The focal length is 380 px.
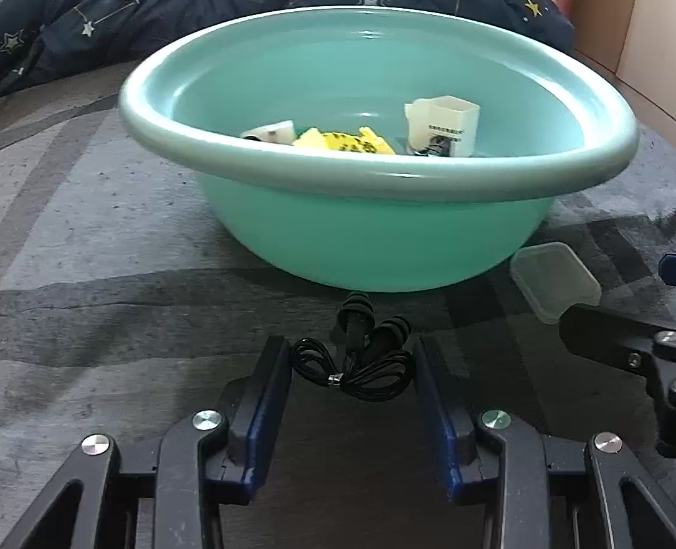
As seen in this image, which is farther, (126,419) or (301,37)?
(301,37)

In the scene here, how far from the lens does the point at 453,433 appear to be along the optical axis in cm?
7.4

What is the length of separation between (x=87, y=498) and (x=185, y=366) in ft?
0.327

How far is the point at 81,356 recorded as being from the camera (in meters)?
0.148

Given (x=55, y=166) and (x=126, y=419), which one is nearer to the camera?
(x=126, y=419)

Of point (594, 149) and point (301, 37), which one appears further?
point (301, 37)

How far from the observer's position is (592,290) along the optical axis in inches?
6.40

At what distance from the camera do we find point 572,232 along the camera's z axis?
0.207 meters

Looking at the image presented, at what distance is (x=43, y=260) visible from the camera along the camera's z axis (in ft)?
0.617

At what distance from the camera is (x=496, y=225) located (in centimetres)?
13.1

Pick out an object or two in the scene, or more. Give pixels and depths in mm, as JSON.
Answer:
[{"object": "teal basin", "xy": [375, 165], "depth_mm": 87}, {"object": "grey plaid bed", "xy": [43, 291], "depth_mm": 172}, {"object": "white box", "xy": [442, 125], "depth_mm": 245}]

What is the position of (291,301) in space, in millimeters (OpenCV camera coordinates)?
(-21, 12, 175)

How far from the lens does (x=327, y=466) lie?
12.6cm

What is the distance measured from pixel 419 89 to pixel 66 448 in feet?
1.080

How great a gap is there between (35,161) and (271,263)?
11.74 inches

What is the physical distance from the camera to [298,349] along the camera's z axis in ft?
0.411

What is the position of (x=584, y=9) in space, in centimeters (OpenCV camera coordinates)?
(82.2, -86.9, 84.8)

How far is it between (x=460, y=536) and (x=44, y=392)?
7.18 inches
